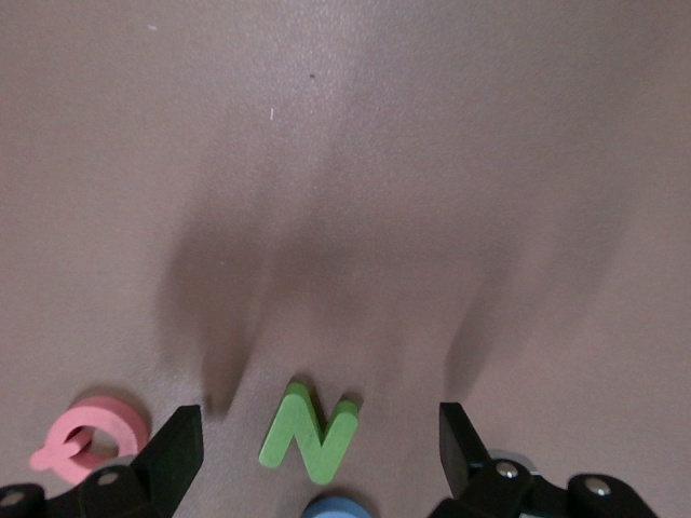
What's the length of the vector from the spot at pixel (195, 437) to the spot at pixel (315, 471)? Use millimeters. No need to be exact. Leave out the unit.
48
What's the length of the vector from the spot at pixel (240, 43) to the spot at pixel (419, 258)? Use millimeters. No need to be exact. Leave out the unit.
93
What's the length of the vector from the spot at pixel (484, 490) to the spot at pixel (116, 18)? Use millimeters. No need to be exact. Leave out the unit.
172
